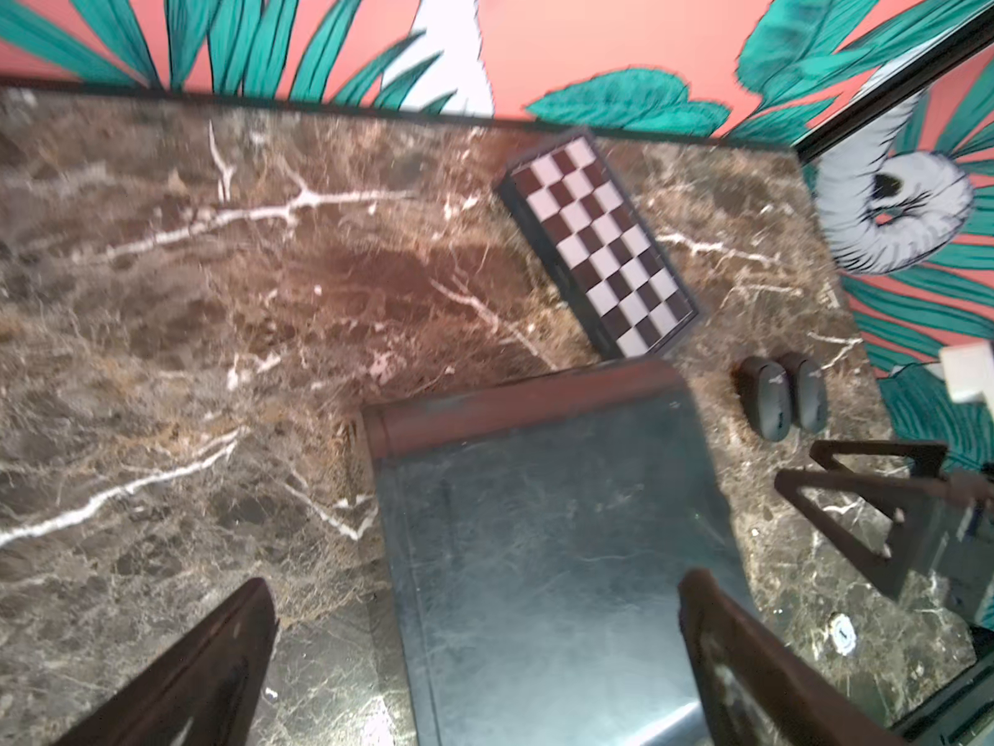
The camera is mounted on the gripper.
Relative to the hand, does the chessboard @ (x=599, y=245) fall on the left or right? Answer: right
how far is the chessboard @ (x=599, y=245) in front of gripper along the direction its pointing
(Unit: inches) Leave out the unit. Answer: 15.2
